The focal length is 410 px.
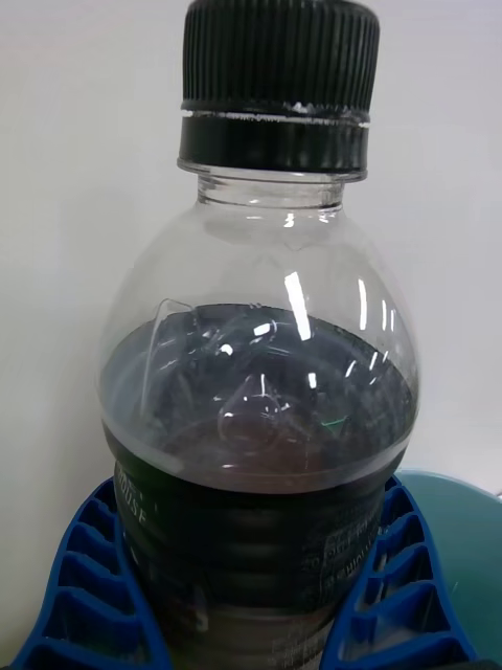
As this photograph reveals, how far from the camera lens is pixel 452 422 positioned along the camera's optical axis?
39.9 centimetres

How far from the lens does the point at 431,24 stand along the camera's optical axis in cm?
23.8

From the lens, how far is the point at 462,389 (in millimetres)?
389

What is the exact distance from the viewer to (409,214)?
272 mm

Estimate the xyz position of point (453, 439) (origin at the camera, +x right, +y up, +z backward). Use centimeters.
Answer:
(20.3, -10.1, -40.6)

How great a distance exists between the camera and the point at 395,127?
250 millimetres

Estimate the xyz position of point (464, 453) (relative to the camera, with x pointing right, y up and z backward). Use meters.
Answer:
(0.219, -0.118, -0.415)

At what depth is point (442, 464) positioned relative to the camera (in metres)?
0.407

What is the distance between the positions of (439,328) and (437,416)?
98 millimetres

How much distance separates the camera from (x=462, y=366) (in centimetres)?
37.5

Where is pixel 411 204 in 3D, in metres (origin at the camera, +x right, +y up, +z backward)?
(0.107, 0.087, -0.270)

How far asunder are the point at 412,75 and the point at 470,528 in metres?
0.343

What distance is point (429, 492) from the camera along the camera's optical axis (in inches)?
13.76

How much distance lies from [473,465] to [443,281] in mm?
222

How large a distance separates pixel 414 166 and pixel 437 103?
0.039m

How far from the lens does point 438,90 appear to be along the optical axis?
25.0cm
